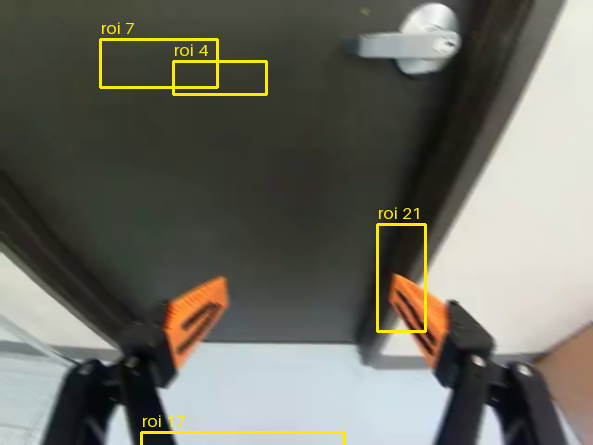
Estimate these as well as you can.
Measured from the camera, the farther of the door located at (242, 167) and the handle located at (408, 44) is the door.
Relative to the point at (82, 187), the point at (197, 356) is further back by 55.4cm.
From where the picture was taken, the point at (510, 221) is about 49.9cm away.
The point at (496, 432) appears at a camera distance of 75.7cm.
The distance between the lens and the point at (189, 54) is 34.4cm.
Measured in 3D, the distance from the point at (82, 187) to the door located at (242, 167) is 38.3cm.
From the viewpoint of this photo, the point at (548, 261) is 57.3cm away.
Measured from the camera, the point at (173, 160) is 46.2cm away.
